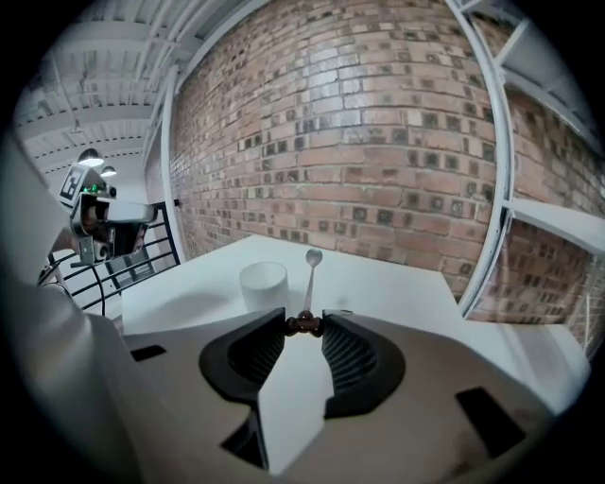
(1) Distance of the point at column 352, row 119 from the lens? No need to be exact.
Solution: ~15 inches
(2) Where along the depth axis is the point at column 321, row 150, counting from the camera? No need to be exact.
Solution: ~18 inches
(3) What's the distance to the point at column 386, row 224 from the camera position? No need to be exact.
Solution: ~17 inches
(4) Depth ordering question: the point at column 334, row 153 in front of the point at column 411, row 129 relative to the camera?
Solution: Nope
